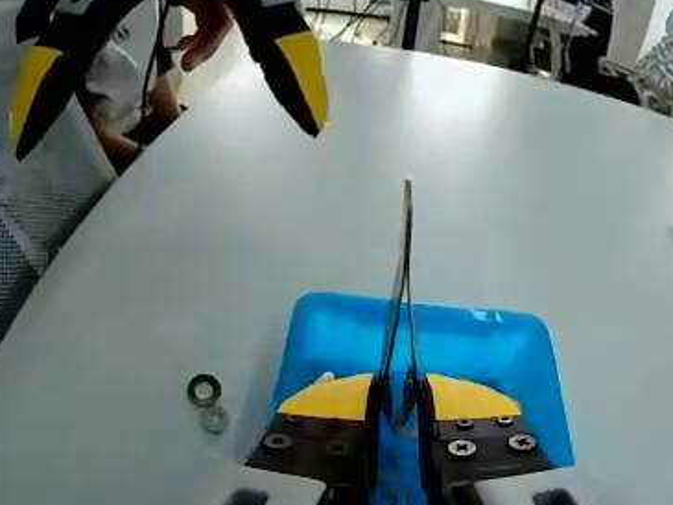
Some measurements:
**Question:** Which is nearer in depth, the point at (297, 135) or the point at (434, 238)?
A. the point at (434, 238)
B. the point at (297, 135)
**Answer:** A.

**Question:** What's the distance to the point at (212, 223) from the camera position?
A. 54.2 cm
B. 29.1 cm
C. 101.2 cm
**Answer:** B.

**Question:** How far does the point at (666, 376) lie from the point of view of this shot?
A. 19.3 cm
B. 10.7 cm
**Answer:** A.

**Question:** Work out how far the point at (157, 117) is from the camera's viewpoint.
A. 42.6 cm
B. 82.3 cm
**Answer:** B.

